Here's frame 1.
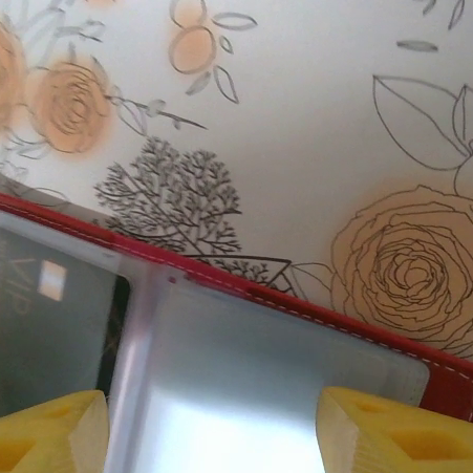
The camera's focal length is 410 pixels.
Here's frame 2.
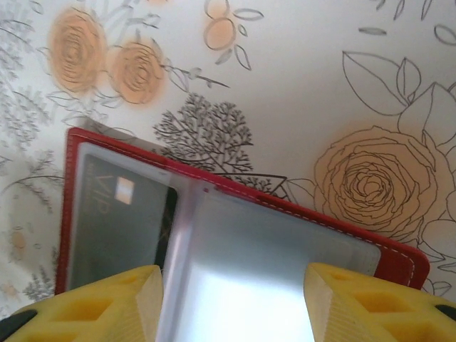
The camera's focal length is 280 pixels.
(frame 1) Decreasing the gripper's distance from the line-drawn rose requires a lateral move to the right.
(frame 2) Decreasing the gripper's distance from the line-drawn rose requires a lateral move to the right.
